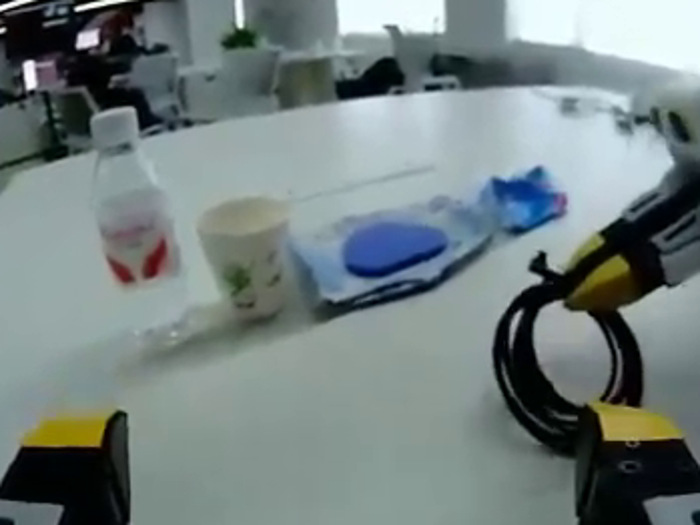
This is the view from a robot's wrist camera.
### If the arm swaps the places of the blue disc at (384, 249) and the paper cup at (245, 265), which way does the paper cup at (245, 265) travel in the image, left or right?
right

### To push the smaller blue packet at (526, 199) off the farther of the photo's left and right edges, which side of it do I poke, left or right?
right

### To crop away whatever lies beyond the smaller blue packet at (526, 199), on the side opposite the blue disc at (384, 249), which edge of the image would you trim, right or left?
right

